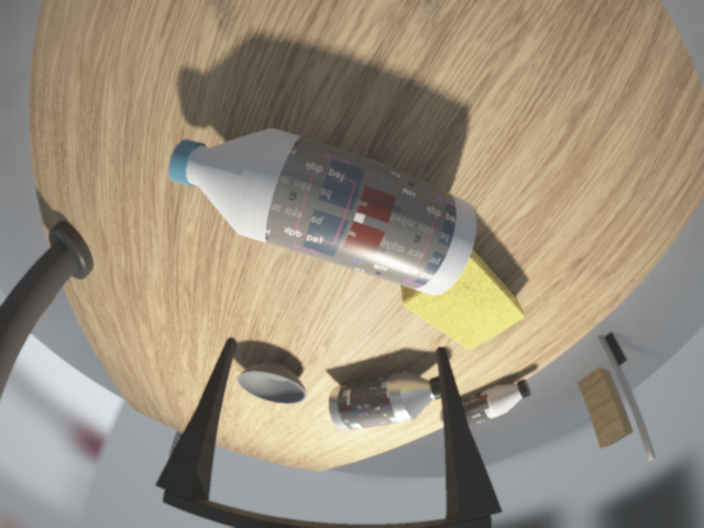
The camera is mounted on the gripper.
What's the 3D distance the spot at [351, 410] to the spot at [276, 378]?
126 mm
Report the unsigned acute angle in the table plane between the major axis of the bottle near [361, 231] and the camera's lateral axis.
20 deg
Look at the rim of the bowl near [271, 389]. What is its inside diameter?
93 mm
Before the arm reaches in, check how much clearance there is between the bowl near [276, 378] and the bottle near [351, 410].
30 mm
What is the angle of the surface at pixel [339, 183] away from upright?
43 deg
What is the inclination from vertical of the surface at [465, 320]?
90 deg
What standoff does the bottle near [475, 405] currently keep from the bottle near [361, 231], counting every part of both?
295 mm
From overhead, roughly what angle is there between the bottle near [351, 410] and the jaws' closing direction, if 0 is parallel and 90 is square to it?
31 deg
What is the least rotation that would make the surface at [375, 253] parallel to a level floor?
3 deg
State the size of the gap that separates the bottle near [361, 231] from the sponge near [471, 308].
13 mm
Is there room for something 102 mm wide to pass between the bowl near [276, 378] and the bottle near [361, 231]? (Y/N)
Y
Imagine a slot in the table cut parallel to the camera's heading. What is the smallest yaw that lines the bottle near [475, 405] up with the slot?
41 deg
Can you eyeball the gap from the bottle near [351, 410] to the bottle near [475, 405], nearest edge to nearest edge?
101 mm
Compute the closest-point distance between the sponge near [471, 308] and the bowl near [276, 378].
186 mm
